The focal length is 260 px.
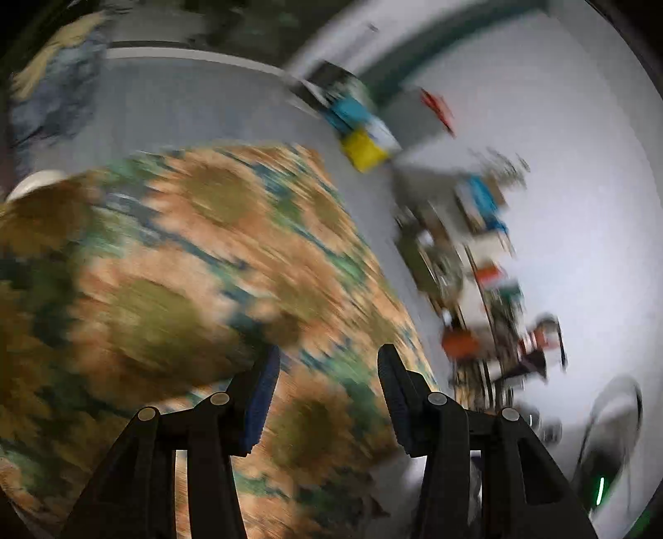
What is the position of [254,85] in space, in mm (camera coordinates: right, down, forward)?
(-507, -1350, 1310)

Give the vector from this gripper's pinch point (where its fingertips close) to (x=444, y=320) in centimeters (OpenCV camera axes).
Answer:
(100.6, 29.3, 193.1)

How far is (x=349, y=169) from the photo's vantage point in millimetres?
1745

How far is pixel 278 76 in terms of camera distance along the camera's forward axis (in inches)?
61.05

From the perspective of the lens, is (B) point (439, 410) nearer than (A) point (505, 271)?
Yes

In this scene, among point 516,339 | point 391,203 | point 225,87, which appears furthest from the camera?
point 391,203

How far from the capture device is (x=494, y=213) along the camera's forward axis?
161.1cm

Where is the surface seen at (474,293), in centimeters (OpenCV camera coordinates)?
(121.0, 8.5, 188.7)

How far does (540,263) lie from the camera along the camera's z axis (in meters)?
1.650

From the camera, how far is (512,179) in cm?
162.0

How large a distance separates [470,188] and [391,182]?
2.808ft

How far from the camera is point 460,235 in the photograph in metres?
1.701

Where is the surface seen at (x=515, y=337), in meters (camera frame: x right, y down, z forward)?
(1.433, 0.416, 1.560)

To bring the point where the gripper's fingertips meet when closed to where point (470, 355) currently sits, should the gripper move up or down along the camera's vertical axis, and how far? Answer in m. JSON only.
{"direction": "down", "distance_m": 0.553}

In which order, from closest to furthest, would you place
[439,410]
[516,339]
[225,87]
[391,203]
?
[439,410], [225,87], [516,339], [391,203]

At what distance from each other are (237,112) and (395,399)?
152.9 centimetres

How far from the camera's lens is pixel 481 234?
5.543 ft

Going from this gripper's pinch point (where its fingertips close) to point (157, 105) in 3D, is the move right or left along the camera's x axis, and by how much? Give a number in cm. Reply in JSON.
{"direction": "left", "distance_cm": 79.1}

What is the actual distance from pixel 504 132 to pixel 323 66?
1.587 m

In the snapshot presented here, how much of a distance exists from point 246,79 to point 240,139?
701 millimetres

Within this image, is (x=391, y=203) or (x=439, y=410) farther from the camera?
(x=391, y=203)

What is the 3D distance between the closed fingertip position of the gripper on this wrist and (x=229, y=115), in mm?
1428

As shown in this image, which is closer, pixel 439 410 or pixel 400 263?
pixel 439 410

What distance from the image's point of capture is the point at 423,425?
0.072 metres

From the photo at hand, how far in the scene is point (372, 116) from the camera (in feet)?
5.313

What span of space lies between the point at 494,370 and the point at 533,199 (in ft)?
4.831

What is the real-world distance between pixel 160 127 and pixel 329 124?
1.394 meters
